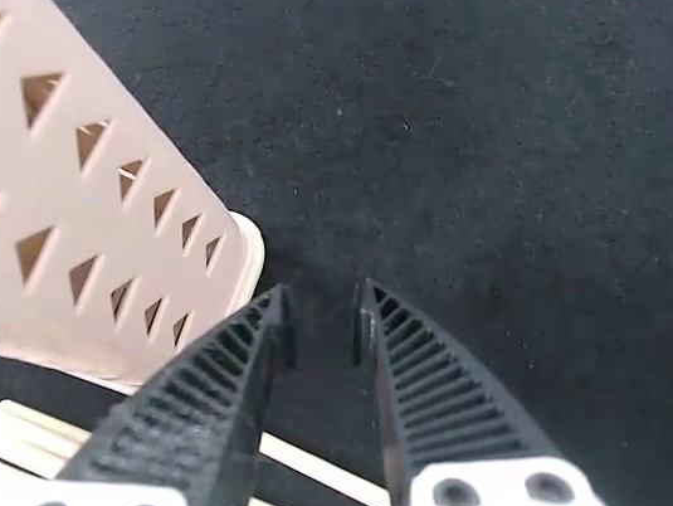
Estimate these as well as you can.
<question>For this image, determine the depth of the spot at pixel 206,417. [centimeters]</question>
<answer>9.3 cm</answer>
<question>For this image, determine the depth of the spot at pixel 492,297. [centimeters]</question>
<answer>18.3 cm</answer>
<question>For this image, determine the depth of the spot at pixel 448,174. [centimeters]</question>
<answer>20.2 cm</answer>
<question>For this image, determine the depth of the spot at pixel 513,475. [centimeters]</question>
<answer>8.0 cm</answer>
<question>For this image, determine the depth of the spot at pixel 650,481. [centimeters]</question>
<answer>15.5 cm</answer>
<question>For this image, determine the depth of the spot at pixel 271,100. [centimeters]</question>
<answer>23.5 cm</answer>
